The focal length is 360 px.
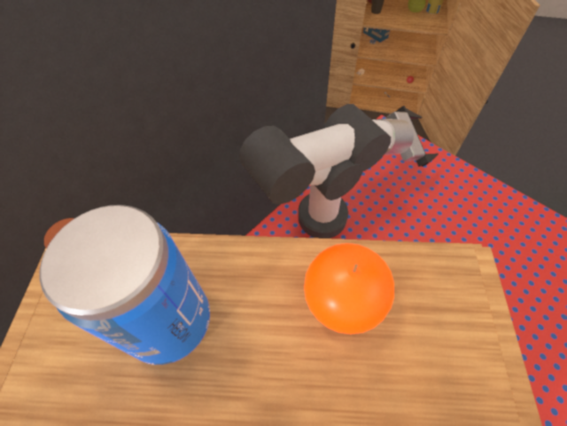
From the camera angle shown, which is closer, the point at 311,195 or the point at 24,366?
the point at 24,366

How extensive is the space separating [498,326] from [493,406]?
6.8 cm

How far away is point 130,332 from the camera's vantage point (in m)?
0.225

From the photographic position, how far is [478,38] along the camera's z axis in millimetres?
1451

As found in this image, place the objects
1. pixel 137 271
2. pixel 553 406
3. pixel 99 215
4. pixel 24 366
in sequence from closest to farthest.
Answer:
1. pixel 137 271
2. pixel 99 215
3. pixel 24 366
4. pixel 553 406

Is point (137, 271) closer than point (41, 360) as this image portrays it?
Yes

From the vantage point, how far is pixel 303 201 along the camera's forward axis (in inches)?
31.14

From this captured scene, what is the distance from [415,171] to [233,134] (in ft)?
1.476

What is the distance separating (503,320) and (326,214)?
0.433m

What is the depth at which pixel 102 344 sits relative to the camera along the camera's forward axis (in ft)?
1.058

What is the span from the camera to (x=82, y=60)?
20.18 inches

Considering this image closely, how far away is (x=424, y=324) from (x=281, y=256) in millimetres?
148

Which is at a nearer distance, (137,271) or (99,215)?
(137,271)

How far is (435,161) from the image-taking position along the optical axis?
88.7cm

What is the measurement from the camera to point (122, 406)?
0.296 meters

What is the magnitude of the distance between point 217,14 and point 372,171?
481 millimetres

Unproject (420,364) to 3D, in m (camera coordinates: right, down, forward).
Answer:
(0.117, 0.130, 0.308)

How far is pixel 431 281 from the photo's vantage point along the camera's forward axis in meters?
0.347

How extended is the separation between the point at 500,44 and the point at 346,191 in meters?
1.132

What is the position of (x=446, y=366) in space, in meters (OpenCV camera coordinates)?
(0.139, 0.131, 0.307)

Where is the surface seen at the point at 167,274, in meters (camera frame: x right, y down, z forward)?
(-0.073, 0.039, 0.226)

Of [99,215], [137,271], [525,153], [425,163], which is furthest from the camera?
[525,153]

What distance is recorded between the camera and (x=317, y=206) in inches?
28.20
